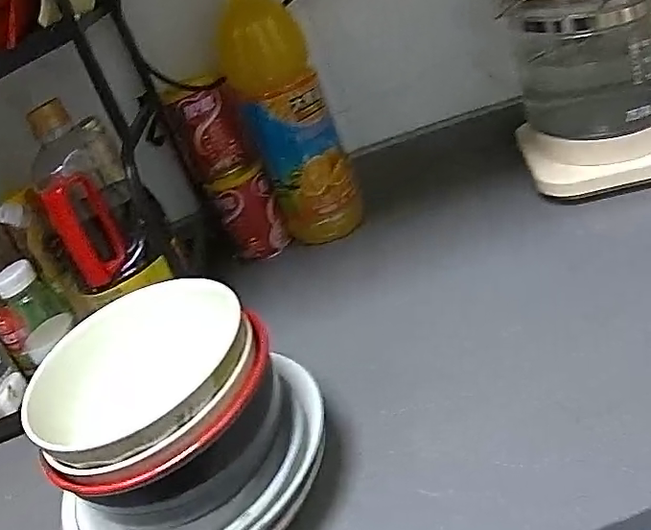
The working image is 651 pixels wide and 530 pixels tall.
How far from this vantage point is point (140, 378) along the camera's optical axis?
0.398 metres

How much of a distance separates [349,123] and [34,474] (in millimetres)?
459

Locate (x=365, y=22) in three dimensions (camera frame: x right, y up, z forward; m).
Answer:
(0.035, 0.248, 0.697)

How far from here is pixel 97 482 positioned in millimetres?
351

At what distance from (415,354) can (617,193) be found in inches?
9.78

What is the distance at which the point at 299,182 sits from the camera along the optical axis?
0.664 m

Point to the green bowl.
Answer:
[130, 372]

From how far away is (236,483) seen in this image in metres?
0.372

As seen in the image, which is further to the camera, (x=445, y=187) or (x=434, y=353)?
(x=445, y=187)

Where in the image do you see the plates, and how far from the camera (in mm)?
(293, 477), 377 mm

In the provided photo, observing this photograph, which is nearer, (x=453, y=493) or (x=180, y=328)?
(x=453, y=493)

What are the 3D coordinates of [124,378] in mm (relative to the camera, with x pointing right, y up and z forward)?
(-119, -64, 404)

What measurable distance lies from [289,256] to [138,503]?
37.4 cm

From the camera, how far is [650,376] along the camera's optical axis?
38.0 cm

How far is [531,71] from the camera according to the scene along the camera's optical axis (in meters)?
0.605

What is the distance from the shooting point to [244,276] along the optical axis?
2.316 ft

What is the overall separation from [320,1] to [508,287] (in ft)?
1.174

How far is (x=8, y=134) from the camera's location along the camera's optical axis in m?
0.692
